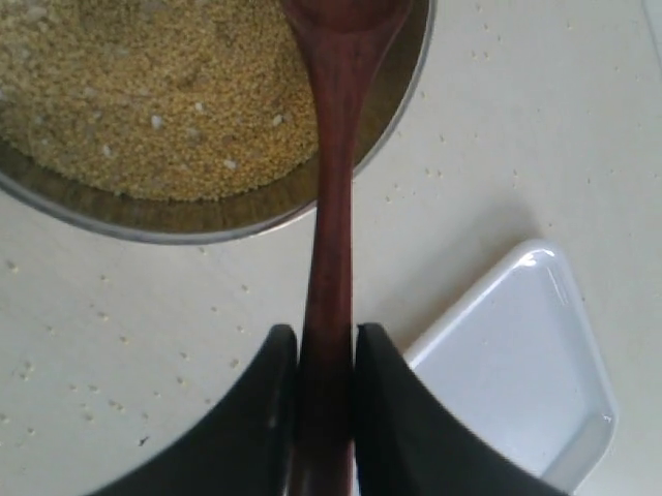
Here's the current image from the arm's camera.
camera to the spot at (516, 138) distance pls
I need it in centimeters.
27.2

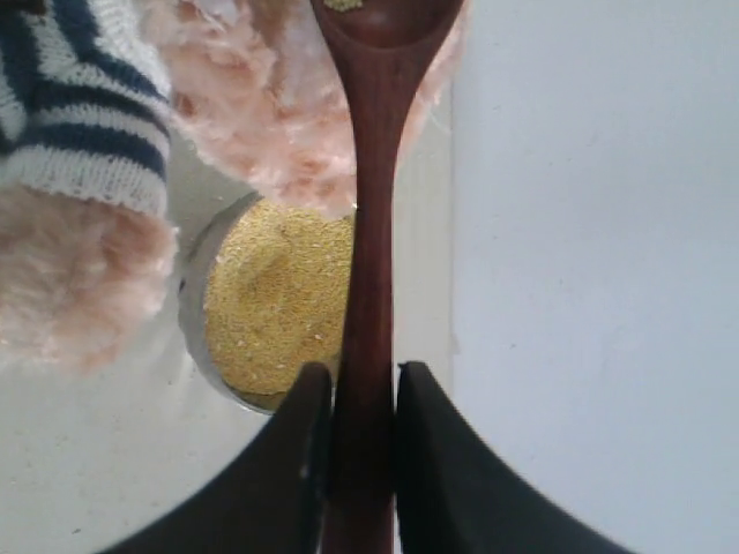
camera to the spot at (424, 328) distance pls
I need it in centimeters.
52.6

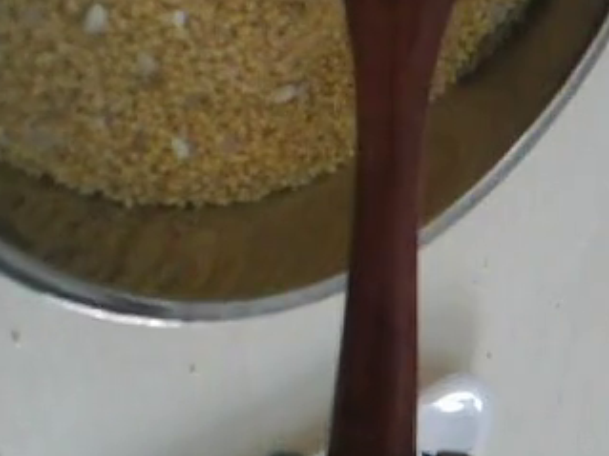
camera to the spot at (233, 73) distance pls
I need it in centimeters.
14.3

